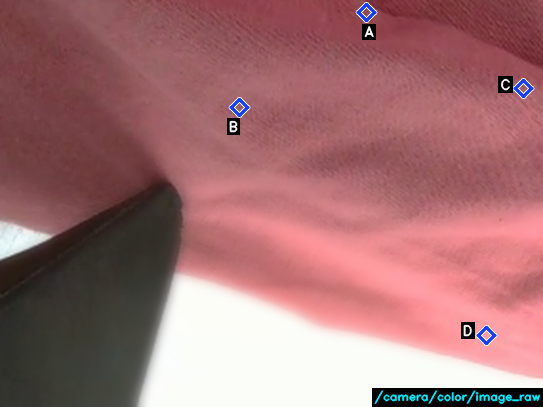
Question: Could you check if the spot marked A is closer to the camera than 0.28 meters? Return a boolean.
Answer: True

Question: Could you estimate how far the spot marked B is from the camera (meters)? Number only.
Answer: 0.135

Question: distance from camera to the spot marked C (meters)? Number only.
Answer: 0.135

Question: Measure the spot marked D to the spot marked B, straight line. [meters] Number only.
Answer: 0.094

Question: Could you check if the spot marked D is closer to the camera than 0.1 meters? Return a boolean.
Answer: False

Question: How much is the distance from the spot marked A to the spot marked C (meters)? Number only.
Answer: 0.034

